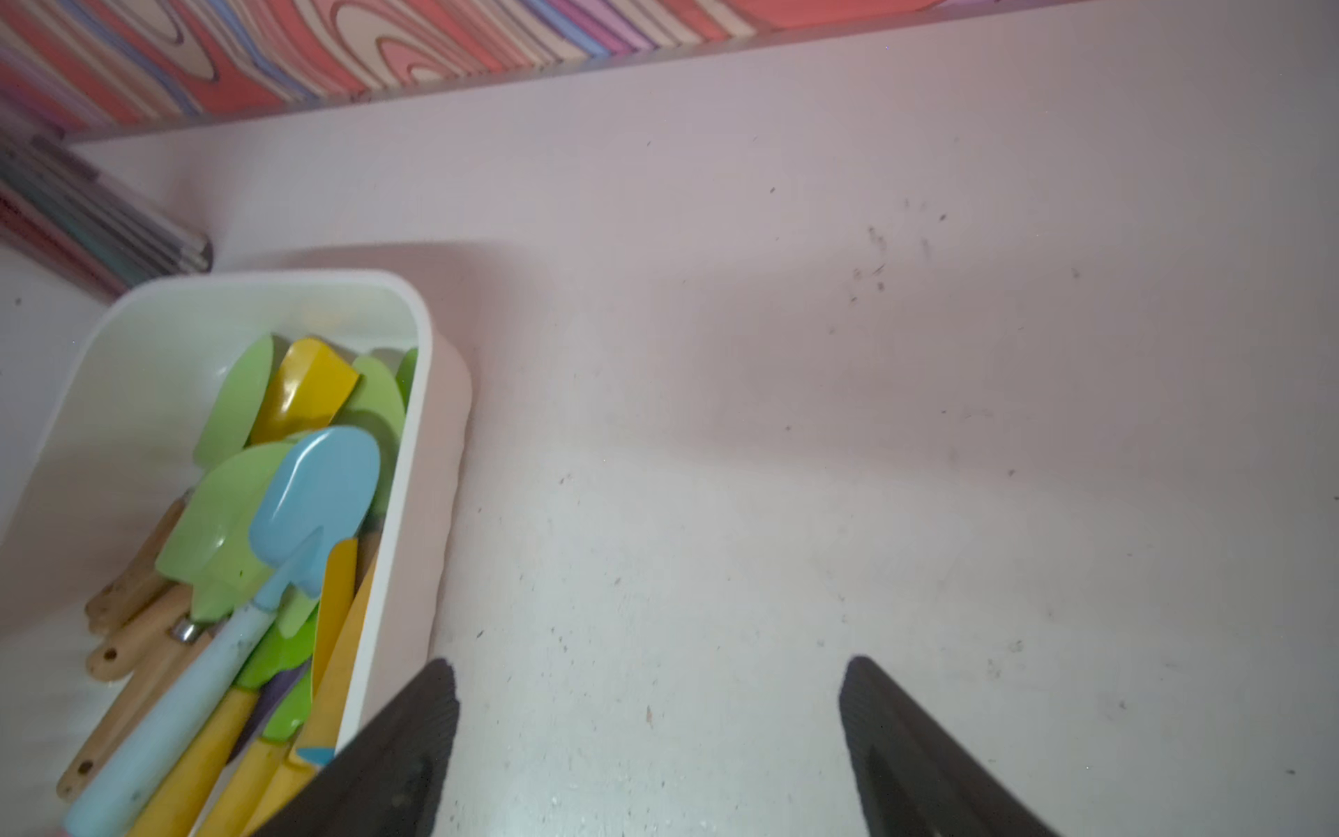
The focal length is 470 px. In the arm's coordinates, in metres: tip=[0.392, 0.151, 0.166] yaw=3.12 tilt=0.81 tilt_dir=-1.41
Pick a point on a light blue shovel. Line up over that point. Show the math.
Light blue shovel: pixel (319, 493)
Going straight down, the gripper lands at: (709, 627)
Offset right in the picture: about -0.230 m
Offset up in the picture: about 0.067 m
Picture right, in the arm's axes = (cos(yaw), sin(yaw)) = (cos(3.12), sin(3.12)) = (-1.000, 0.022)
Picture up, in the arm's axes = (-sin(yaw), cos(yaw)) = (-0.022, -1.000)
Move = offset right * picture right + offset up * picture up = -0.230 * (-1.000, 0.022) + 0.067 * (-0.022, -1.000) = (0.229, -0.072) m
Target = tip + move = (0.392, 0.151) + (0.229, -0.072) = (0.621, 0.079) m
Length of the move = sqrt(0.229^2 + (-0.072)^2) = 0.240 m
Lined up to begin with (within 0.02 m)? 0.240 >= 0.02, so no
